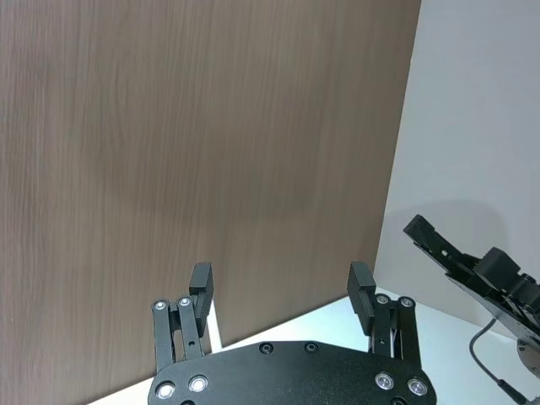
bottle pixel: not in frame
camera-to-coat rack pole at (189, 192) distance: not in frame
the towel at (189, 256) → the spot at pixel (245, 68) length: no towel in view
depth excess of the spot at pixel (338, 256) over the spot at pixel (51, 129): 418 millimeters
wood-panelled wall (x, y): (194, 136)
